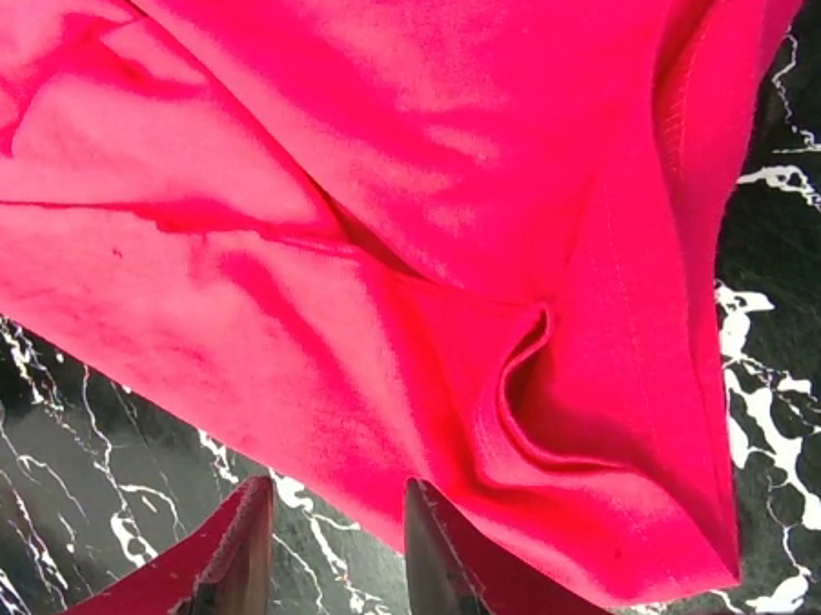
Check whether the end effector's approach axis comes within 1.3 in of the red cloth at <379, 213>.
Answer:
Yes
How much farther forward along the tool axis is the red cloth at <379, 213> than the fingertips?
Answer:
Approximately 11.3 cm
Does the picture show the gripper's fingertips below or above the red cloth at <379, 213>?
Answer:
Below
